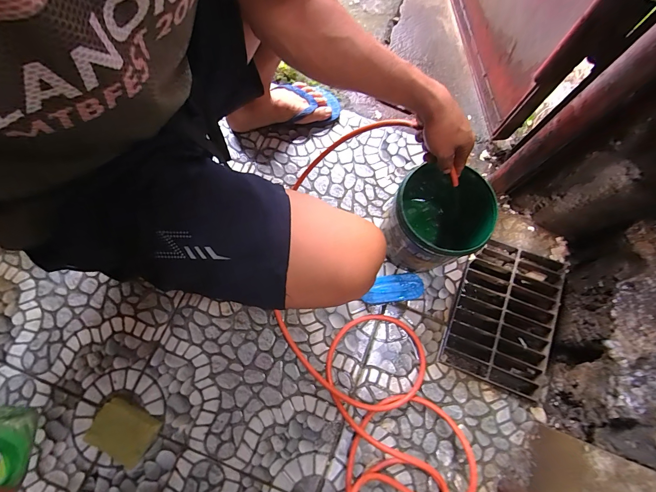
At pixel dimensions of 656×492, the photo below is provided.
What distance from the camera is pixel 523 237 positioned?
2.329 ft

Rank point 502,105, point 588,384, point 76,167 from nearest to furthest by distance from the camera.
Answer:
point 76,167
point 588,384
point 502,105

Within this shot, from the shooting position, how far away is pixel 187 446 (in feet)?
1.963

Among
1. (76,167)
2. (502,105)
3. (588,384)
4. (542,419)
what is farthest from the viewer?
(502,105)

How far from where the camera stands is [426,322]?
670mm

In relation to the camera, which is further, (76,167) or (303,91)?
(303,91)

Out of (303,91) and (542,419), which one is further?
(303,91)

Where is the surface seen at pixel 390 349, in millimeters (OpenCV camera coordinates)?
(128, 214, 654)

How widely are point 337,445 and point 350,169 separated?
581 millimetres

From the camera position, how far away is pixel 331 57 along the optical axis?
1.289ft

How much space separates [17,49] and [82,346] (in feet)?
2.112

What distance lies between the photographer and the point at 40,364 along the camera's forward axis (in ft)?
2.044

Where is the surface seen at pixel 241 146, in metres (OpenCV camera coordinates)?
(-0.205, -0.237, 0.754)

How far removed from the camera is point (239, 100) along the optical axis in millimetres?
508

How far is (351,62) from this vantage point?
40.0 cm

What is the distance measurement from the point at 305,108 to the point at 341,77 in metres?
0.346

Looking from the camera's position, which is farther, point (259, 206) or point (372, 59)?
point (372, 59)

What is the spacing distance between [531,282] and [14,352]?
108.3cm

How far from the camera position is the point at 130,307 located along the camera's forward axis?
0.659m

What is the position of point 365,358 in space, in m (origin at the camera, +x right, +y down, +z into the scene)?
(0.077, 0.231, 0.651)

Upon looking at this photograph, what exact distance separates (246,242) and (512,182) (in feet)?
1.980

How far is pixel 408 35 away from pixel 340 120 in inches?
13.26

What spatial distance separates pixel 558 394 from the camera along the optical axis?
0.632 m
